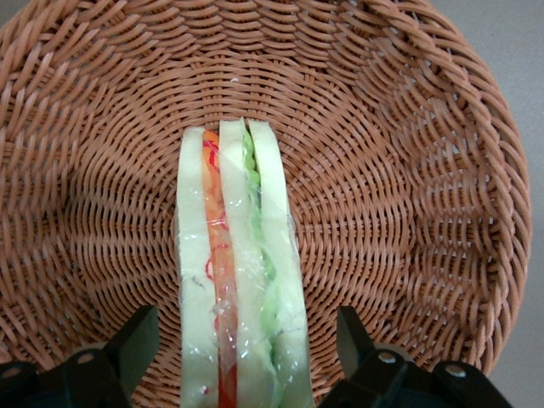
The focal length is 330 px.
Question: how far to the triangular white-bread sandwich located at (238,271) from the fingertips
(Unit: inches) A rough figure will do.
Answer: 2 in

